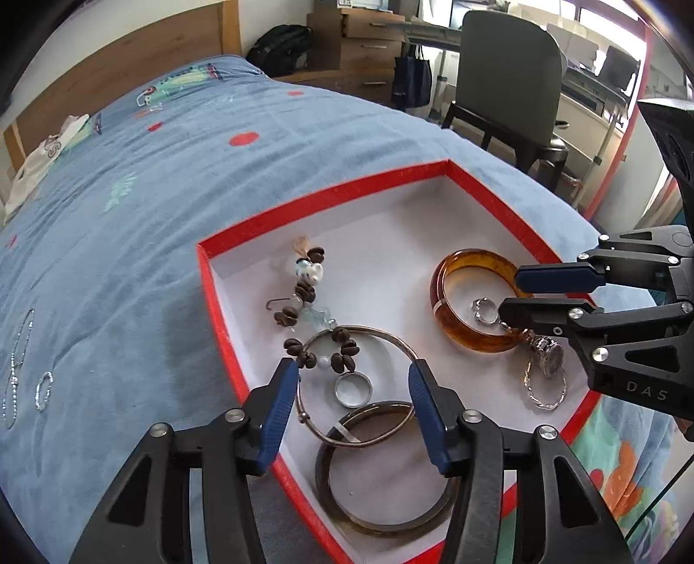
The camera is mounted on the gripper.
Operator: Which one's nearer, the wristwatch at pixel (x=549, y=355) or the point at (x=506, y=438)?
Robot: The point at (x=506, y=438).
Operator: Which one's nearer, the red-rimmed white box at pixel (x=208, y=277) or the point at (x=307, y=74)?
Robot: The red-rimmed white box at pixel (x=208, y=277).
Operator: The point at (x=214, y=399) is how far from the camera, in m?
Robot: About 0.121 m.
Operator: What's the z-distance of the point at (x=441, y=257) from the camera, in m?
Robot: About 0.186 m.
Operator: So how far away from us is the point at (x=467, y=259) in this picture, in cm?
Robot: About 17.9 cm.
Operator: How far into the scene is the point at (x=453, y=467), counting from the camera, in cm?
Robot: About 6.2 cm.
